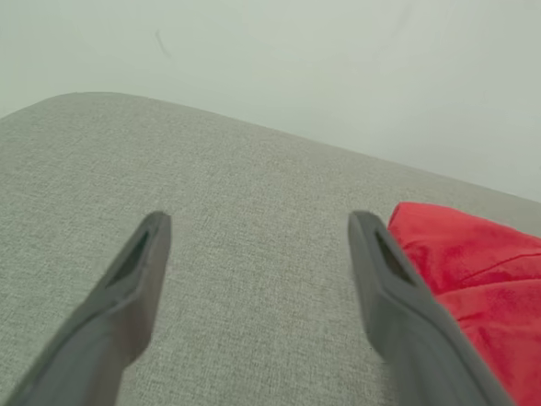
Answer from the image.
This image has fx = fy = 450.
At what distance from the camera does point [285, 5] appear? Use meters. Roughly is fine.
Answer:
Around 0.58 m.
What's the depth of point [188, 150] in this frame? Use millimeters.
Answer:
About 372 mm.
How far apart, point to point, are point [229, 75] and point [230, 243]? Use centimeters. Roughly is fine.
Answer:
That's roughly 41 cm.
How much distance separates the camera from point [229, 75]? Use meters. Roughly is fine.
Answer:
I'd say 0.62 m.
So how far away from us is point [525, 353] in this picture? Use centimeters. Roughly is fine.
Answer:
19 cm from the camera.
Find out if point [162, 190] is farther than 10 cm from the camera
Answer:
Yes
